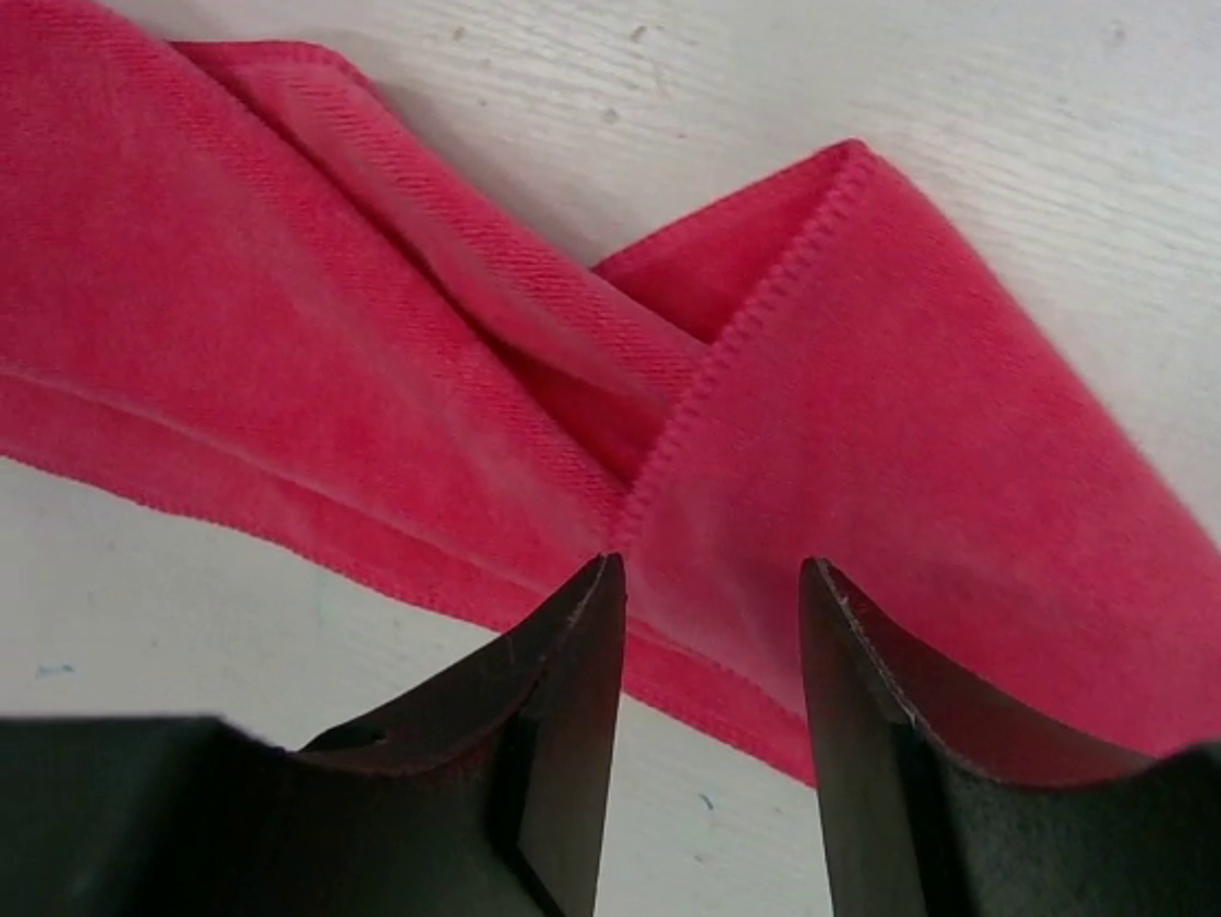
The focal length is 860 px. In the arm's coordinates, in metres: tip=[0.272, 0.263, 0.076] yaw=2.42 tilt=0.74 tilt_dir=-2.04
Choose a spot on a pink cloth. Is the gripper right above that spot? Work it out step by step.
Pink cloth: pixel (278, 331)
Where the gripper would land: (749, 531)
Gap right in the picture ~ -0.120 m
Gap up in the picture ~ 0.041 m
Picture right, in the arm's axes = (cos(yaw), sin(yaw)) = (cos(2.42), sin(2.42)) = (-0.751, 0.661)
Picture up, in the arm's axes = (-sin(yaw), cos(yaw)) = (-0.661, -0.751)
Move = gap right * picture right + gap up * picture up = -0.120 * (-0.751, 0.661) + 0.041 * (-0.661, -0.751) = (0.063, -0.110) m
New position = tip + move = (0.272, 0.263) + (0.063, -0.110) = (0.335, 0.153) m
Length of the move = sqrt(0.063**2 + (-0.110)**2) = 0.127 m
Lined up (within 0.02 m)? 0.127 >= 0.02, so no
